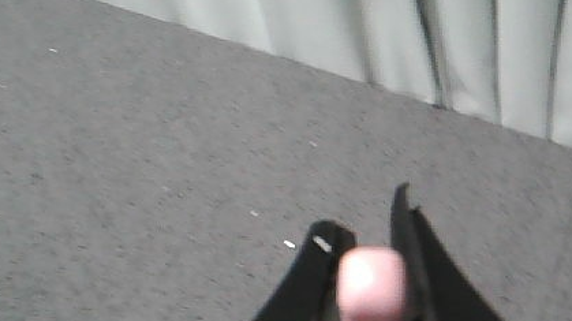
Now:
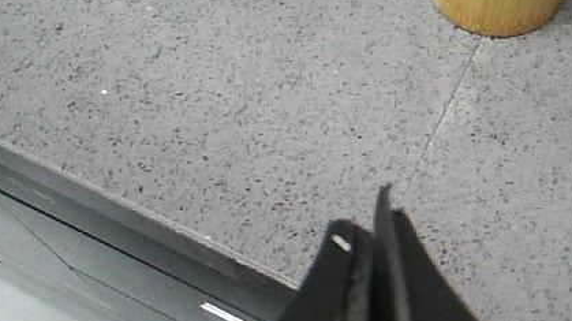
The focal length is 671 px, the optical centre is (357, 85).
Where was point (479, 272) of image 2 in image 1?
out of view
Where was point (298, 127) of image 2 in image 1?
out of view
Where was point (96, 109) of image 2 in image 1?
out of view
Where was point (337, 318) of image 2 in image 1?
on the gripper
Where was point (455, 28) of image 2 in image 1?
out of view
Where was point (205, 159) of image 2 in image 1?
out of view
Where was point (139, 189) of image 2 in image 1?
out of view
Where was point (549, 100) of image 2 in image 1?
out of view
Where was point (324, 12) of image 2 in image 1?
out of view
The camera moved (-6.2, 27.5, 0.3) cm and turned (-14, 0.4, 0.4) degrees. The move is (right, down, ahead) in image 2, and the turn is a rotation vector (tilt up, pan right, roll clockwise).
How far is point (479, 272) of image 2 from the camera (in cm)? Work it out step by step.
In image 1: out of view, so can't triangulate
Depth by eye ≈ 31.2 cm
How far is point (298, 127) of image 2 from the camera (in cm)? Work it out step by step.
In image 1: out of view, so can't triangulate
Depth by eye ≈ 36.0 cm
